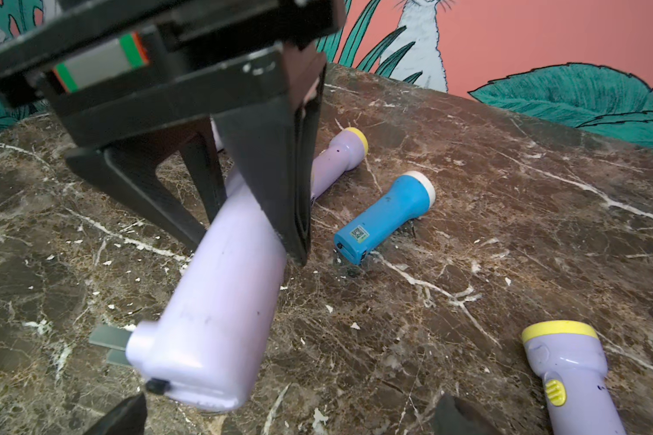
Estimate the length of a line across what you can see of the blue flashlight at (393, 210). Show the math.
Actual span ≈ 12.1 cm
Edges: (342, 256), (429, 180)
Span in pixels = √((429 − 342)² + (256 − 180)²) = 116 px
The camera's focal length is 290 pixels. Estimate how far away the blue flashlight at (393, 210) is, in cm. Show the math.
Depth = focal length × actual span / span in pixels = 290 × 12.1 / 116 = 30.2 cm
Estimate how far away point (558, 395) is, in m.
0.207
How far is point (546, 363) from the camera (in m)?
0.219
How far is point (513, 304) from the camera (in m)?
0.278
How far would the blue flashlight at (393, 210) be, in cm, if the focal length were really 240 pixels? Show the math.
Depth = focal length × actual span / span in pixels = 240 × 12.1 / 116 = 25.0 cm
